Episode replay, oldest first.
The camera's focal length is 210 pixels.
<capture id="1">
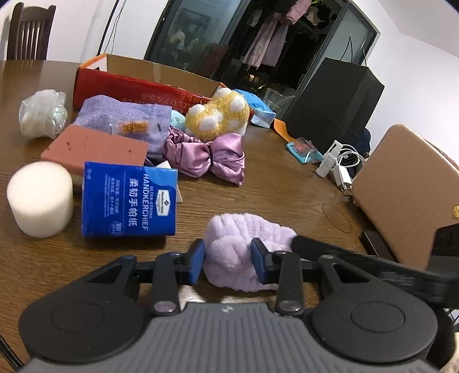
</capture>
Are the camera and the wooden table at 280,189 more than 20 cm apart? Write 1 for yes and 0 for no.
1

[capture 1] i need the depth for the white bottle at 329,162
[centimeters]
~47.1 cm

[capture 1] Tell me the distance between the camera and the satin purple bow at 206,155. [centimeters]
~24.9 cm

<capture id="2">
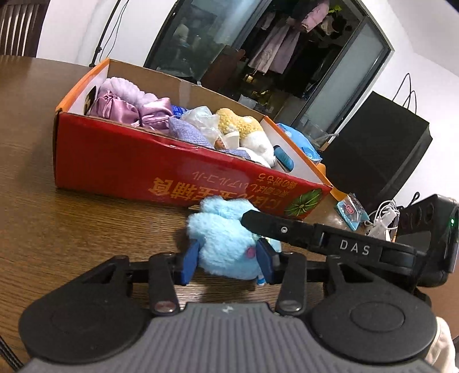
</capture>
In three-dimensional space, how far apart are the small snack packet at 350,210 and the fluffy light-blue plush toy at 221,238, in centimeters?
~39.6 cm

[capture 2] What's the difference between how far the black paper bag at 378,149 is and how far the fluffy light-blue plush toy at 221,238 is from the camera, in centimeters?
~31.4 cm

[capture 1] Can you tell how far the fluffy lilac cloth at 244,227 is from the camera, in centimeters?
~15.5 cm

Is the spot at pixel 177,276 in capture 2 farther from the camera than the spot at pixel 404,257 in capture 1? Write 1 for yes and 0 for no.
0

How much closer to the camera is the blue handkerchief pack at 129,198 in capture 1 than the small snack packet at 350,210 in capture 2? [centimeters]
28.7 cm

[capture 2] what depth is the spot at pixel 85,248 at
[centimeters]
~12.1 cm

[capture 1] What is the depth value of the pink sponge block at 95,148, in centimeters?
~16.9 cm

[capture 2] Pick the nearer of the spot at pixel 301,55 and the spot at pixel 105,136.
The spot at pixel 105,136

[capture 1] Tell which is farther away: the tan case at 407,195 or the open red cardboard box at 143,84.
The tan case

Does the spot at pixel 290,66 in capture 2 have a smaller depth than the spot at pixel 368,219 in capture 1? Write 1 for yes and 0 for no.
0

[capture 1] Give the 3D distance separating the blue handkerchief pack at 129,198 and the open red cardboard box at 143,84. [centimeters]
~22.2 cm

